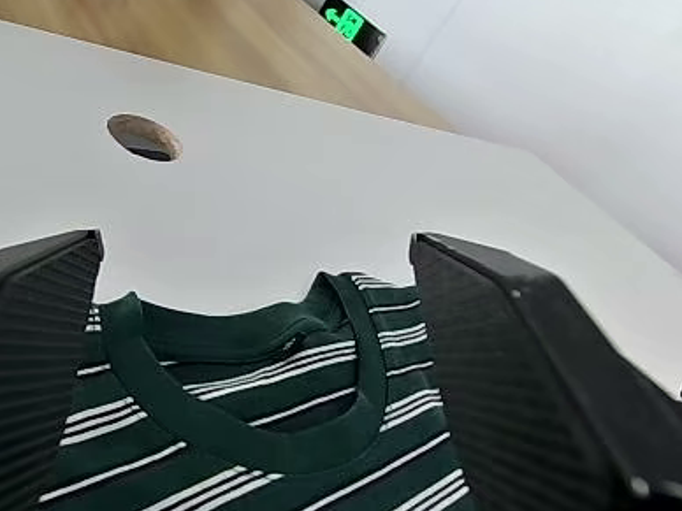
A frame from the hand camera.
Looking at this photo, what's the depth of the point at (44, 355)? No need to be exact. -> 74 millimetres
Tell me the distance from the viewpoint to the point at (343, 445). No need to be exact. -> 220 millimetres
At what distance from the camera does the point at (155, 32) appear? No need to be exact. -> 453 millimetres
